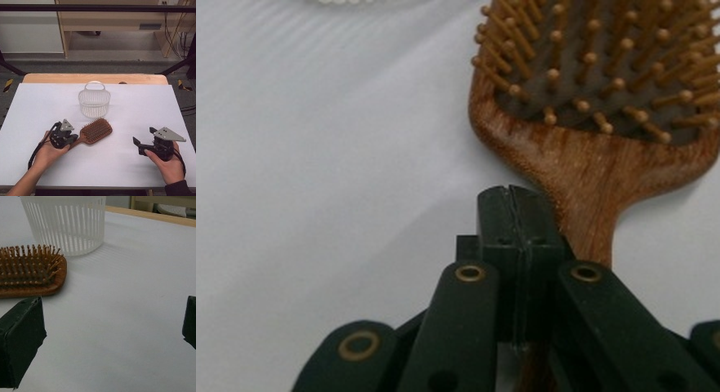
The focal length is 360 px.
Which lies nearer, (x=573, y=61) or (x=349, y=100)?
(x=573, y=61)

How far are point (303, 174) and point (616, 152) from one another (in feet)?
0.333

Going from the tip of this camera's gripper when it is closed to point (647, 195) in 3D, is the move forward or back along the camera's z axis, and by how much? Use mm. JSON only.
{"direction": "back", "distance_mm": 19}

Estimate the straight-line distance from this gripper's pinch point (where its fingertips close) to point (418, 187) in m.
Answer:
0.030

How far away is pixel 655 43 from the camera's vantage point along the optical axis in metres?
0.096

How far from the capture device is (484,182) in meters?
0.121

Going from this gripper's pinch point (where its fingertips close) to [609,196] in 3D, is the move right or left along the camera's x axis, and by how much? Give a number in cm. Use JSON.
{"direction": "right", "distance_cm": 2.6}

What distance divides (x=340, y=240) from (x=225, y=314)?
0.127 feet

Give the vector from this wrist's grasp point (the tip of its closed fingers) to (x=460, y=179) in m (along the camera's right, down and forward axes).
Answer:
(-0.013, -0.013, 0.009)

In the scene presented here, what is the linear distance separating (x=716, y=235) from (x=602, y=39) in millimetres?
72

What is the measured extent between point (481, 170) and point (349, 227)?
0.048 m

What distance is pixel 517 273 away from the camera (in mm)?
75

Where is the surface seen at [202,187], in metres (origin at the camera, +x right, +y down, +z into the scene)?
(-0.088, -0.003, 0.125)

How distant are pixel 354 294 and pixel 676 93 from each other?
0.109m

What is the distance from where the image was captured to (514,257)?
0.247 feet

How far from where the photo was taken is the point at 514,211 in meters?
0.087

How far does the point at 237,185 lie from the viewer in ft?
0.409

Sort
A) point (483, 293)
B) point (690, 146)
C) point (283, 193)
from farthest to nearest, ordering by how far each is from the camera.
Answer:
point (283, 193) → point (690, 146) → point (483, 293)

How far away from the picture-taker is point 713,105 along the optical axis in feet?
0.313

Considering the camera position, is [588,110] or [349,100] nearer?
[588,110]

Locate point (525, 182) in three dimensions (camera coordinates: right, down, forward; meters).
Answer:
(0.020, -0.004, 0.104)

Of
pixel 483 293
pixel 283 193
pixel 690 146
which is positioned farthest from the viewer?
pixel 283 193

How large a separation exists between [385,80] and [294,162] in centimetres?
4.6

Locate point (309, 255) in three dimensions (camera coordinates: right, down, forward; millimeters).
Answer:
(-47, 19, 114)

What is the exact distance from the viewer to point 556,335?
0.071 meters

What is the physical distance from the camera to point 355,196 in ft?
0.397

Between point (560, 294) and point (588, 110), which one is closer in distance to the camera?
point (560, 294)
